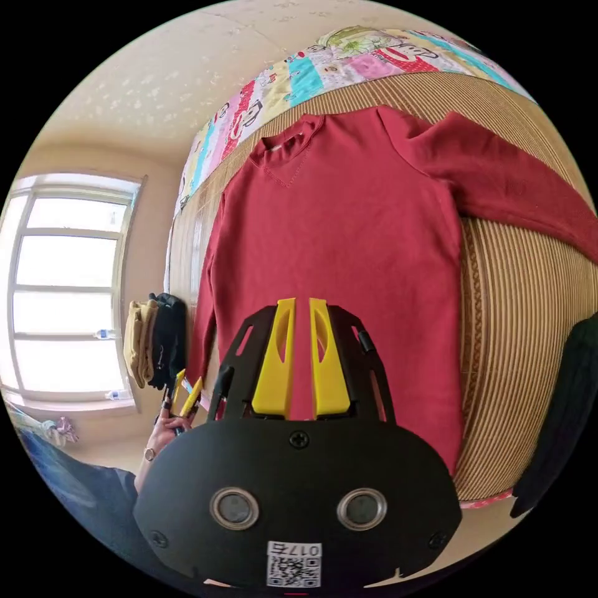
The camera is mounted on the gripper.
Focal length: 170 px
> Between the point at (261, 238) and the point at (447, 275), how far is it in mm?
274
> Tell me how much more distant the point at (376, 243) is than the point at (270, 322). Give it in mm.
81
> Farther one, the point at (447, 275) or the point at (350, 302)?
point at (350, 302)
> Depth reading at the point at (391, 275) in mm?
169
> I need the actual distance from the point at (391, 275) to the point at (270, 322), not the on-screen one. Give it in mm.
142
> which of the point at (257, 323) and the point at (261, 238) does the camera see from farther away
point at (261, 238)
